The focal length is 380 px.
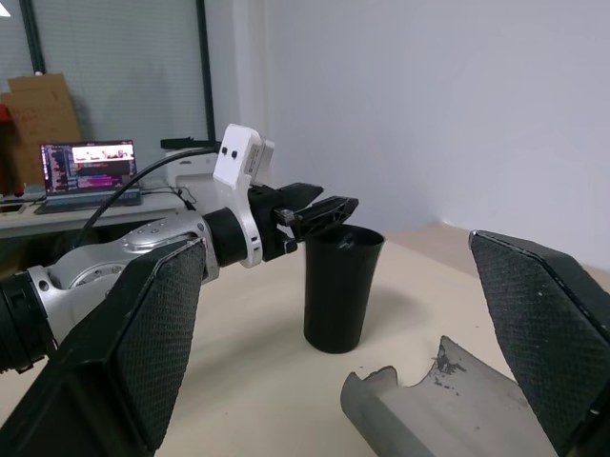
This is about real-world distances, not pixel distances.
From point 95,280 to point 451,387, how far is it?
29.6cm

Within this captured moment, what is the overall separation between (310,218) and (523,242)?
9.38 inches

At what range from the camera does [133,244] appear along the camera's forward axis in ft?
0.89

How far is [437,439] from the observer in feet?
0.90

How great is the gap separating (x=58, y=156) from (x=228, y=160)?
1.32 metres

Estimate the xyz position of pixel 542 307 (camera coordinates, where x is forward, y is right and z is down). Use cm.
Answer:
(7.1, 4.7, 1.5)

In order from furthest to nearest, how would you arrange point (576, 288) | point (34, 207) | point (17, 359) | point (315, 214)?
point (34, 207)
point (315, 214)
point (17, 359)
point (576, 288)

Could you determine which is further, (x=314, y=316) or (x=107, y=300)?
(x=314, y=316)

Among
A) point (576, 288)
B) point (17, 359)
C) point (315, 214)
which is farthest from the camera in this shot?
point (315, 214)

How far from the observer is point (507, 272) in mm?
83

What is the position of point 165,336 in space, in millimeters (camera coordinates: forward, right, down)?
(74, -27, 21)

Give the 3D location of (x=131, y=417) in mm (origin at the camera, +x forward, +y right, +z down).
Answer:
(62, -28, 32)

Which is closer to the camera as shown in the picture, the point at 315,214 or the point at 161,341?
the point at 161,341

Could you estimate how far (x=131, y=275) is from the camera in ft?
0.24

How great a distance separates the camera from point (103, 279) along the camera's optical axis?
0.24 m

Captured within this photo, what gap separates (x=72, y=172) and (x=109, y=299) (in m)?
1.52

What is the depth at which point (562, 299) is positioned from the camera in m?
0.07

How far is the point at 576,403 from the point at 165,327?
0.07m

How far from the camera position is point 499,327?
0.09 m

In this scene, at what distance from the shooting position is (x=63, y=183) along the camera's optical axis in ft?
4.40

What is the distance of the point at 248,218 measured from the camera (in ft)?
0.96

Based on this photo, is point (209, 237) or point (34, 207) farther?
point (34, 207)

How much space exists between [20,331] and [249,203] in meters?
0.17
